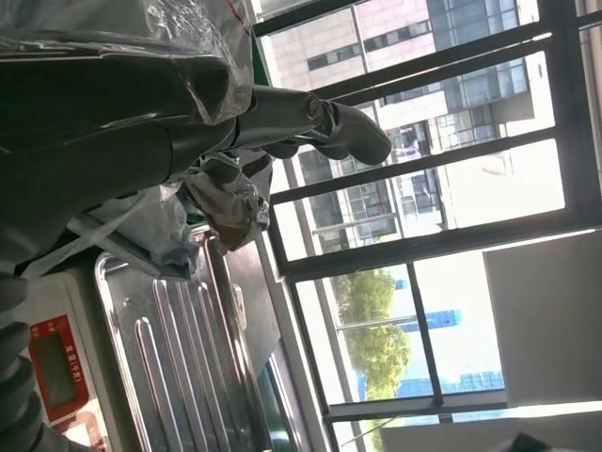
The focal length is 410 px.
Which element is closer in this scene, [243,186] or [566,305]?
[243,186]

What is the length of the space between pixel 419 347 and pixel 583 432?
959mm

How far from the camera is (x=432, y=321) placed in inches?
108.50

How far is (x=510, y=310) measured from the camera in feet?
7.863

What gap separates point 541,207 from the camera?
2.313 meters

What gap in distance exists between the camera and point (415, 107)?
253.3cm

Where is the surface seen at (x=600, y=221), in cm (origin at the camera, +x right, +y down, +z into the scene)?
(153.1, -2.1, 216.3)

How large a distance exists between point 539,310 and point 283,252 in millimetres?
1620

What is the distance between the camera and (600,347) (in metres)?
2.239

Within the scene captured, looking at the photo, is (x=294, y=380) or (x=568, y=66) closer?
(x=568, y=66)

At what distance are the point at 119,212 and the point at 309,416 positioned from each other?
10.105ft

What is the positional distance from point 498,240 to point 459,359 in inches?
33.82

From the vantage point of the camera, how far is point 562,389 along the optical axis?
7.694 feet

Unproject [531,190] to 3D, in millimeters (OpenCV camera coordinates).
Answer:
(1273, -195, 2320)

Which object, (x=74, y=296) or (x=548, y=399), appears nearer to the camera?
(x=74, y=296)

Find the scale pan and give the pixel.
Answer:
[180,348]

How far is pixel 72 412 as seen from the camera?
0.260 metres

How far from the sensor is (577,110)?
6.930 feet
